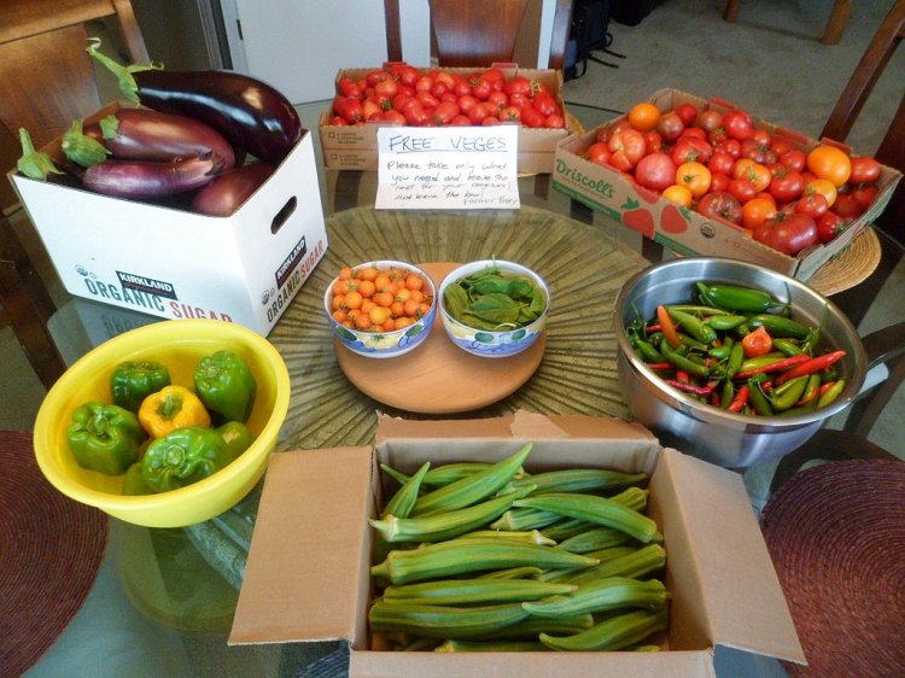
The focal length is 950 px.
Question: Could you check if the stainless steel bowl at (710, 420) is closer to the camera than 40 cm?
Answer: No.

Question: What depth would a depth sensor at the camera report for the box of red tomatoes at (442, 109)?
Answer: Roughly 152.6 cm.

Question: Need the farther of the point at (562, 455) and the point at (552, 389) from the camera.
Answer: The point at (552, 389).

Question: Give me the range from the camera to the eggplant at (215, 104).
Answer: Roughly 114.1 cm.

Question: depth from camera for the point at (418, 99)
Answer: Roughly 155.6 cm.

Question: Under 150 cm from the camera, the point at (357, 415)?
Answer: Yes.

Question: I want to know how far the box of red tomatoes at (442, 109) is from the eggplant at (215, 104).
Answer: Roughly 47.7 cm.

